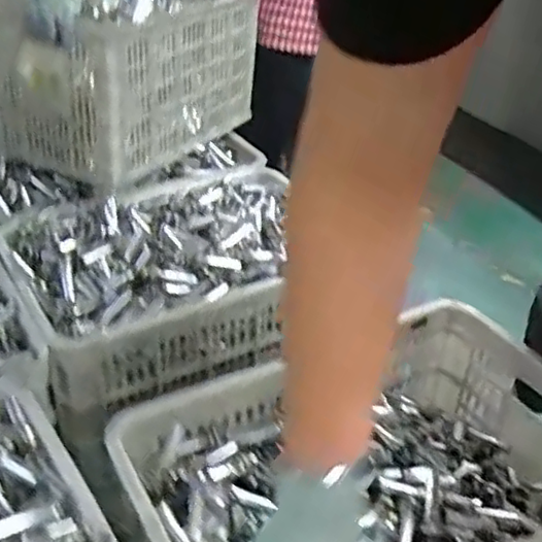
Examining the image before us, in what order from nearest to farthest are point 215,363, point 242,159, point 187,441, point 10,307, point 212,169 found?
point 187,441, point 10,307, point 215,363, point 212,169, point 242,159

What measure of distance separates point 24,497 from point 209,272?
0.404 metres

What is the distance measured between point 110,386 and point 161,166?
44.2 cm

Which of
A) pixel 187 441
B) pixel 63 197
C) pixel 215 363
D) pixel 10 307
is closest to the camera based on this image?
pixel 187 441

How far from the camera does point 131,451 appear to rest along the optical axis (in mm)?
745

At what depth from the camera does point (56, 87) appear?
3.599 ft

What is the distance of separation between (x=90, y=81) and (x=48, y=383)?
0.471m

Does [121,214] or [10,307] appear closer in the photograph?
[10,307]

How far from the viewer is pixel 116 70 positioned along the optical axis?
1034 millimetres

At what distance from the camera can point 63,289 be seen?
3.116 feet

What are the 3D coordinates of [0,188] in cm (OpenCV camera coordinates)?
(-46.4, -14.2, 117.4)

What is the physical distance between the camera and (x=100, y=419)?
0.946m

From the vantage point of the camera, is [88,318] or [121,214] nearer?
[88,318]

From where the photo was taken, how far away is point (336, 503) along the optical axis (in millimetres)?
431

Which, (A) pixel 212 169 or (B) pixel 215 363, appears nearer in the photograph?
(B) pixel 215 363

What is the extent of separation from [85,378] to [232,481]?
9.82 inches

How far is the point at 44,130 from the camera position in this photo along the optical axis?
3.716 feet

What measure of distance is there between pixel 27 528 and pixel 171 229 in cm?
51.4

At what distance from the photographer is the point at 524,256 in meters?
1.433

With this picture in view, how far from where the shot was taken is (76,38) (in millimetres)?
1006

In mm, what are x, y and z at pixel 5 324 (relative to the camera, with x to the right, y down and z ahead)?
(-343, 68, 888)

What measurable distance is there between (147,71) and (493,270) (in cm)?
79.2

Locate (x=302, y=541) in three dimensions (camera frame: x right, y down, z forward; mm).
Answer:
(20, 169, 436)
